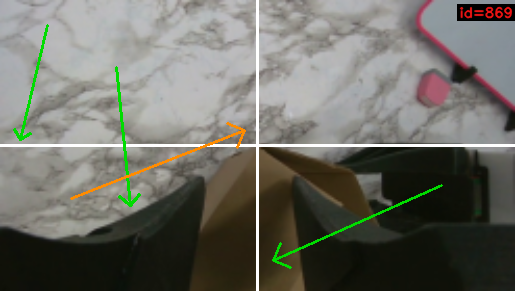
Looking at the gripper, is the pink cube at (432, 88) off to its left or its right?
right

